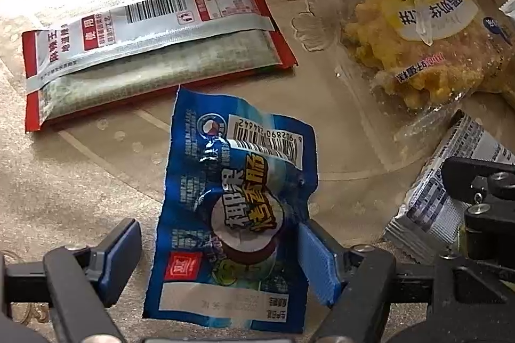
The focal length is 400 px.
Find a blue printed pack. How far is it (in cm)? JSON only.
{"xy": [241, 171], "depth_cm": 13.8}
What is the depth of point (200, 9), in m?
0.190
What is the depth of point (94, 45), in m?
0.182
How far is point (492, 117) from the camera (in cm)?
18.0
